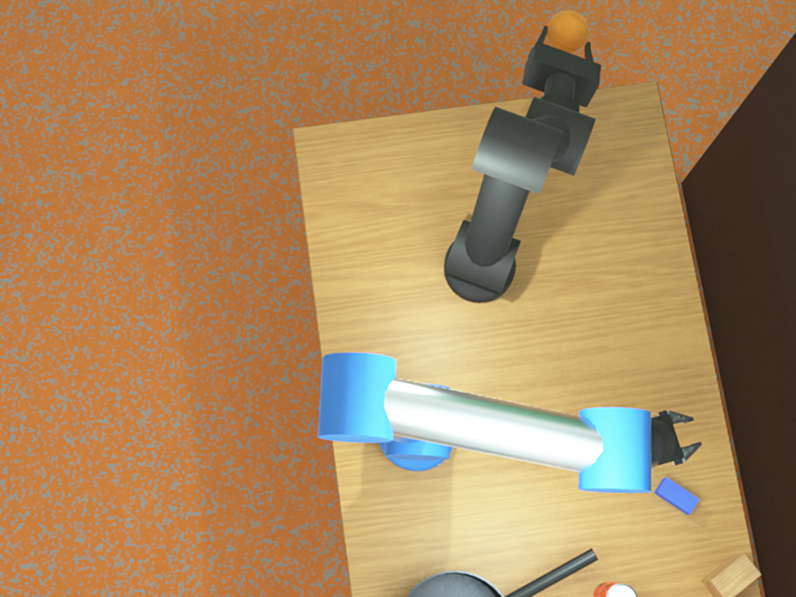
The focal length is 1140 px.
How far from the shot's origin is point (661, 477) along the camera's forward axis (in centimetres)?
206.2

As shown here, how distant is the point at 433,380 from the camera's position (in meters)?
2.100

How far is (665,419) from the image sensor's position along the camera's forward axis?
1826 millimetres

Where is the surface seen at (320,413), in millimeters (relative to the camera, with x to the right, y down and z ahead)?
(-112, 166, 1656)

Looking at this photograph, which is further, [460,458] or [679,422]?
[460,458]

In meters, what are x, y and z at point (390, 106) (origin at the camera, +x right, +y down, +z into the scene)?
(-0.020, -0.506, 3.018)

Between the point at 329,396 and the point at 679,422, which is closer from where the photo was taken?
the point at 329,396

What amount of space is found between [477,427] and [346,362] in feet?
0.699

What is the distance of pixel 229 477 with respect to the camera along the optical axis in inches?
110.27

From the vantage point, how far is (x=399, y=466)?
203.5 cm

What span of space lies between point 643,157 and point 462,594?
0.890 m

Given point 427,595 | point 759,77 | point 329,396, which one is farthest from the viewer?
point 759,77

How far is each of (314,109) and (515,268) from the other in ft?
3.590

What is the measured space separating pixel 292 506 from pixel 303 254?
2.087ft

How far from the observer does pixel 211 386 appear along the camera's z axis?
285.1cm

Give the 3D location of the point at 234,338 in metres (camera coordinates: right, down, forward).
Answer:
(-0.412, 0.101, 2.878)

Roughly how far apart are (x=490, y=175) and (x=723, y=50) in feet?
5.182

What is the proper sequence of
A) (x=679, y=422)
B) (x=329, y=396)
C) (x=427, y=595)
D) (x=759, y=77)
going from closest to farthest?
(x=329, y=396) → (x=679, y=422) → (x=427, y=595) → (x=759, y=77)

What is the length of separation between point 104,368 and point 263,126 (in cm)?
74.8

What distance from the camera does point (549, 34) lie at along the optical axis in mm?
2107

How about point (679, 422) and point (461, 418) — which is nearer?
point (461, 418)

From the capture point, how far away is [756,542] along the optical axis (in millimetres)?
2749

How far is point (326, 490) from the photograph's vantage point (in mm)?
2795
